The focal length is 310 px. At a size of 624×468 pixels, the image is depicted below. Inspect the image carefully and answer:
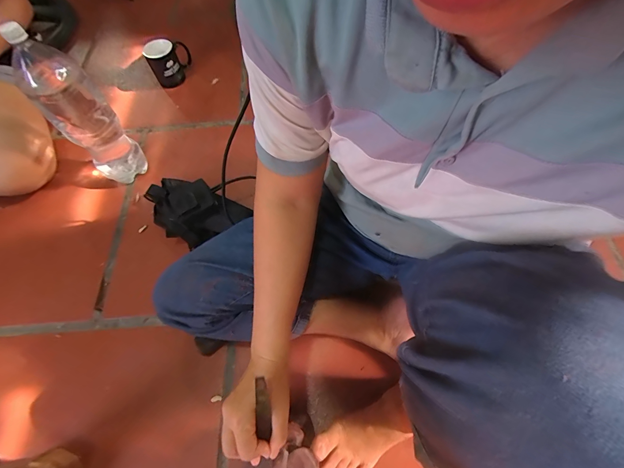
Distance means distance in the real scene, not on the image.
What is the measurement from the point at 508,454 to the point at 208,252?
1.343 ft

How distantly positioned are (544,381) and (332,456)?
0.406 metres

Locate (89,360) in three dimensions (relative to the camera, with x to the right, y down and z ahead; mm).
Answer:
(-406, 231, 557)

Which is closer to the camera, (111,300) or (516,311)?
(516,311)

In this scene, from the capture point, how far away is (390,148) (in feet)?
0.781

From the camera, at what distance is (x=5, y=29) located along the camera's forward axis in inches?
17.61

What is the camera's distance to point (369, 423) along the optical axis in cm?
43.3

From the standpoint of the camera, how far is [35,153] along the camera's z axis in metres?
0.642

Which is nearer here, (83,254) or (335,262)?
(335,262)

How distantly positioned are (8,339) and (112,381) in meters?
0.230

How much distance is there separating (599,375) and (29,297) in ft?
2.763

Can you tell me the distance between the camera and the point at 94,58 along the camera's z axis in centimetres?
94.6

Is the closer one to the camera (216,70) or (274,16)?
(274,16)

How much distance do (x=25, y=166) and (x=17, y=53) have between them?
231 mm

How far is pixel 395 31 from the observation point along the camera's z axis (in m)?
0.152

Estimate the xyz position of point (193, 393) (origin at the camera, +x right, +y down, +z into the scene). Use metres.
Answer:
(-0.206, 0.278, 0.532)

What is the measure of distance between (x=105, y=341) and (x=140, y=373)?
100 mm

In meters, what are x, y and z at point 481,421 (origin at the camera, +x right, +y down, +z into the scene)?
(0.079, 0.088, 0.143)

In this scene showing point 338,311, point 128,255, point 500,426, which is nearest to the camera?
point 500,426

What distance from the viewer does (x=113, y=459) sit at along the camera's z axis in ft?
1.591

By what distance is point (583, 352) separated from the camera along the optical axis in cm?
11.9

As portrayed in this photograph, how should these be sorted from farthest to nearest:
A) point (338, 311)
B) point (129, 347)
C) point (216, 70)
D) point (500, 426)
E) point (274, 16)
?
point (216, 70)
point (129, 347)
point (338, 311)
point (274, 16)
point (500, 426)

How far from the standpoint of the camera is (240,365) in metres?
0.543
